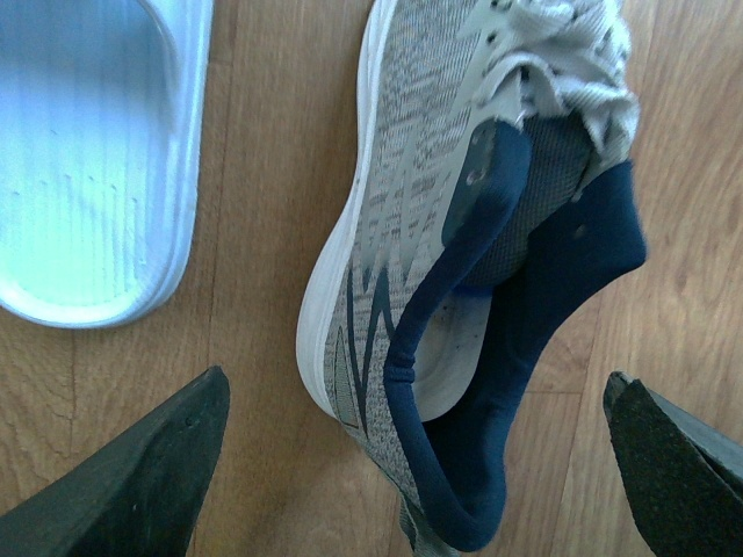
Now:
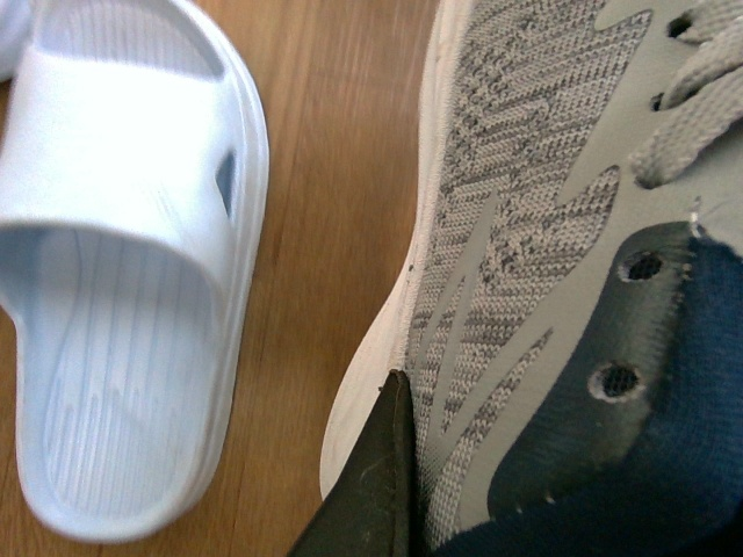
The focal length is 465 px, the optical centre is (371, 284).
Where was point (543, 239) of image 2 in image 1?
moved
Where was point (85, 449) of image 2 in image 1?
[41, 238]
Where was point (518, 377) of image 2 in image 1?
moved
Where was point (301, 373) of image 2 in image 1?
[267, 166]
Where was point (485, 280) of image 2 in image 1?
moved
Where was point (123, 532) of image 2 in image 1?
[94, 317]
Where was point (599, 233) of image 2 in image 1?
moved
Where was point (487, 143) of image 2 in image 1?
moved
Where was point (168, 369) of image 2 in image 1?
[124, 153]
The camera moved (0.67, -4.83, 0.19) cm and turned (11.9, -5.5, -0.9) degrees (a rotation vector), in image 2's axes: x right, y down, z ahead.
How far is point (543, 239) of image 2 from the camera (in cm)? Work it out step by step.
In image 1: it moved, so can't triangulate
Estimated depth ≈ 6.8 cm
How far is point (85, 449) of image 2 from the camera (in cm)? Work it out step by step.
In image 1: (41, 238)
Lens distortion: small
Corrected for the turn = (41, 238) rotated by (-11.9, 5.5, 0.9) degrees = (104, 330)
Shift in y = 330 - 449 = -119 px
Pixels from centre = 330 - 284 = 46 px
Depth = (focal length · move down - pixels from centre · move ahead) / shift = (465 · (-4.83) - 46 · 0.19) / (-119) = (-2245.95 - 8.74) / (-119) = -2254.69 / (-119) = 18.9 cm
